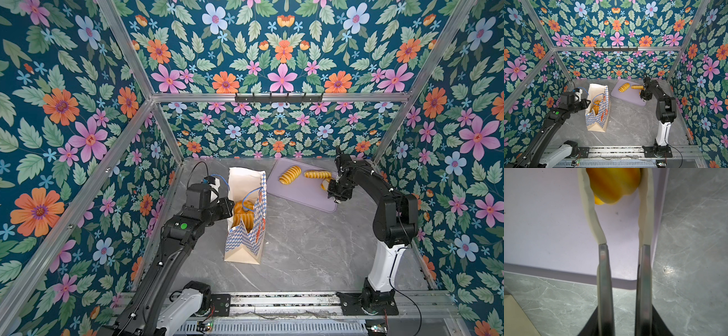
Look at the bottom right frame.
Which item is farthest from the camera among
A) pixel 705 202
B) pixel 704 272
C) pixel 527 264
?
pixel 527 264

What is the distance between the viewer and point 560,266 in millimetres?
193

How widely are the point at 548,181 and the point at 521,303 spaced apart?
29.0 centimetres

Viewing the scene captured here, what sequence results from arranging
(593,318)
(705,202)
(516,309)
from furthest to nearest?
(516,309) → (705,202) → (593,318)

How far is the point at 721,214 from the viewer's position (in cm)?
10.8

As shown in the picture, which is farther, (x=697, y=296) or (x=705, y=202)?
(x=697, y=296)

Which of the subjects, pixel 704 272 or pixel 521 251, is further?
pixel 521 251

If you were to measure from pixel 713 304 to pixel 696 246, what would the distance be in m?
0.11

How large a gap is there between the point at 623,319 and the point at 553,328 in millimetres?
207

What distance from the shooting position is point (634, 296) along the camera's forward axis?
185 mm

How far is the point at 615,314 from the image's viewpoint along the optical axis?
21.3 cm

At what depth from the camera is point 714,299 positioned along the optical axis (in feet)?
0.49

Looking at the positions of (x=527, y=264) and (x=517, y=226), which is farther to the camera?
(x=527, y=264)

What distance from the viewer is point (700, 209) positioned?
11.2cm

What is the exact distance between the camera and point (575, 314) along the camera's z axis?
0.24 metres

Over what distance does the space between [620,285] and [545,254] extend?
0.15 meters

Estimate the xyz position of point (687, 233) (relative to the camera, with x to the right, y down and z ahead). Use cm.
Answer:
(10.2, -2.5, 12.5)

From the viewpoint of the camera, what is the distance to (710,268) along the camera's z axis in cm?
13.4

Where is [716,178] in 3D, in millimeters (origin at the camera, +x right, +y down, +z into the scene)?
(118, -82, 98)

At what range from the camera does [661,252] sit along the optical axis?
0.469 feet

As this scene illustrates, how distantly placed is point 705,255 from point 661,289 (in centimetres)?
8.7

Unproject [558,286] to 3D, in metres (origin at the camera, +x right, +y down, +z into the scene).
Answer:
(-0.123, 0.069, 0.219)

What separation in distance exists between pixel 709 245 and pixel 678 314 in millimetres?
134
